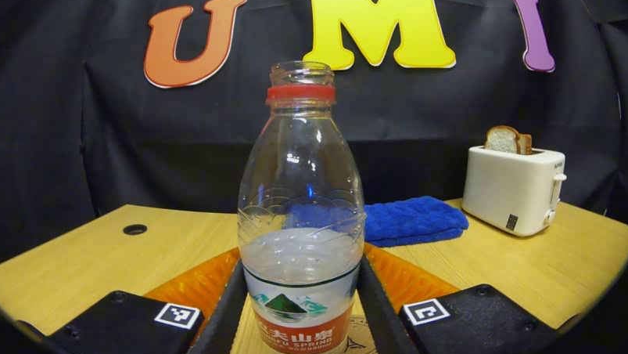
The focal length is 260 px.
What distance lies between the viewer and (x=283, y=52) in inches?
18.48

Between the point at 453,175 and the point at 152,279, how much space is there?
607mm

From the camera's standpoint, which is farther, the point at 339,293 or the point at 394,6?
the point at 394,6

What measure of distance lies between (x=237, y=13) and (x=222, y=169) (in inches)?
16.93

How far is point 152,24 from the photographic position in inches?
18.05

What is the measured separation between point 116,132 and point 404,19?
2.593 feet

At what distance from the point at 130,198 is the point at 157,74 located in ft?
1.28

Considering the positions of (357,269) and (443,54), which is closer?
(357,269)

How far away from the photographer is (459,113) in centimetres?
45.8

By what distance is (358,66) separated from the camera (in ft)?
1.51

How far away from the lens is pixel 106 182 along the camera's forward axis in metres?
0.54

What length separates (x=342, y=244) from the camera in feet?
0.33

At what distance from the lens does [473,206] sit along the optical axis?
408 mm

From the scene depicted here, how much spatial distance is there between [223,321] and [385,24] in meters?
0.59

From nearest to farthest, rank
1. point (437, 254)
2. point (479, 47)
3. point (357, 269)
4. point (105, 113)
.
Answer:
point (357, 269)
point (437, 254)
point (479, 47)
point (105, 113)

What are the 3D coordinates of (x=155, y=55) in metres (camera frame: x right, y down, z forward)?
(-0.409, -0.336, 0.473)

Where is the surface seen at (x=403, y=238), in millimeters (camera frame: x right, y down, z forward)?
(136, 110, 357)

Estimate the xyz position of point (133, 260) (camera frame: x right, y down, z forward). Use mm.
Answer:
(-272, 159, 293)

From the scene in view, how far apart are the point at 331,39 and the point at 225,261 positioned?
20.07 inches

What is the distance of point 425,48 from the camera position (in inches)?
16.89

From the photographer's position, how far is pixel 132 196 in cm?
56.3

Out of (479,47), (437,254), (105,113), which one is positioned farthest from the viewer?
(105,113)

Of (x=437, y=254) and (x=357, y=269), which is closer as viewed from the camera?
(x=357, y=269)
